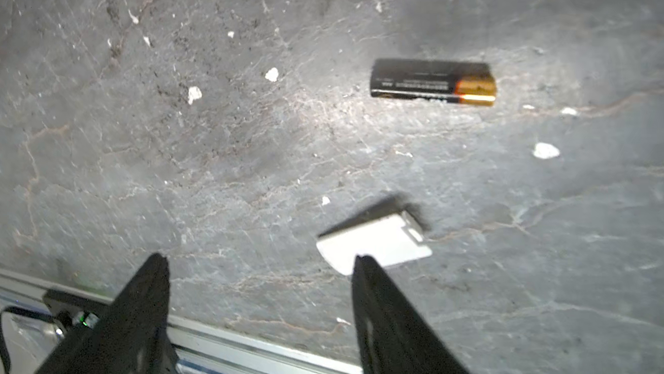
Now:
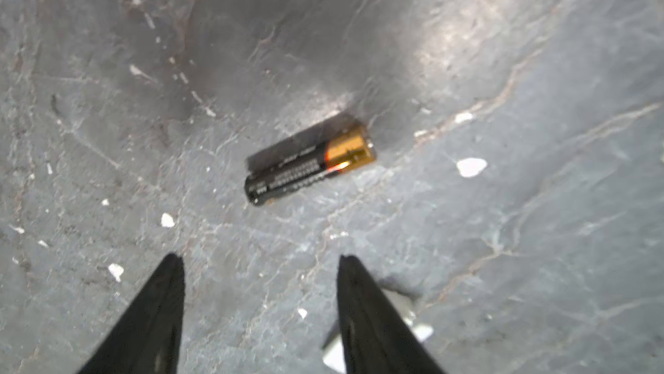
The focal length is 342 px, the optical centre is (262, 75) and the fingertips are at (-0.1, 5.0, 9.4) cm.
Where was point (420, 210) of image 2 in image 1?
[482, 165]
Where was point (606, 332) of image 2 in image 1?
[545, 320]
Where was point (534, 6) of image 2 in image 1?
out of view
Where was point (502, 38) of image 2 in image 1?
[643, 68]
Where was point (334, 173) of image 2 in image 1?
[456, 99]
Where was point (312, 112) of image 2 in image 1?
[459, 49]
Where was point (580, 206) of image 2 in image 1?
[600, 218]
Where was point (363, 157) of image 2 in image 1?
[487, 100]
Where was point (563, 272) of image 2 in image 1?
[550, 261]
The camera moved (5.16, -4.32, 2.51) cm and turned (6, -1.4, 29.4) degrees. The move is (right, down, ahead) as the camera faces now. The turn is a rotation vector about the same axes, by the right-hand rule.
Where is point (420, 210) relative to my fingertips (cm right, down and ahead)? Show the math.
In image 1: (482, 165)
Lens distortion: small
With the camera's turn undone = (482, 165) rotated by (-6, 1.4, -29.4) degrees = (523, 77)
Shift in y = 77 - 210 = -133 px
Pixels from centre = 77 - 75 = 2 px
Depth = (focal length * move down - pixels from centre * move ahead) / shift = (342 * (-4.32) - 2 * 2.51) / (-133) = (-1477.44 - 5.02) / (-133) = -1482.46 / (-133) = 11.1 cm
Right of the camera ≈ 5.2 cm
Down from the camera ≈ 4.1 cm
From the fingertips = (right, down, depth) - fingertips = (5.2, 4.1, 11.1) - (-0.1, 5.0, 9.4) = (5.3, -0.9, 1.7) cm
Between the fingers? no
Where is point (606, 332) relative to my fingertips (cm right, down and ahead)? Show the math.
In image 1: (545, 320)
Lens distortion: small
With the camera's turn undone = (545, 320) rotated by (-6, 1.4, -29.4) degrees = (678, 189)
Shift in y = 189 - 332 = -143 px
Pixels from centre = 189 - 75 = 114 px
Depth = (focal length * move down - pixels from centre * move ahead) / shift = (342 * (-4.32) - 114 * 2.51) / (-143) = (-1477.44 - 286.14) / (-143) = -1763.58 / (-143) = 12.3 cm
Right of the camera ≈ 12.4 cm
Down from the camera ≈ 8.6 cm
From the fingertips = (right, down, depth) - fingertips = (12.4, 8.6, 12.3) - (-0.1, 5.0, 9.4) = (12.5, 3.6, 2.9) cm
Between the fingers? no
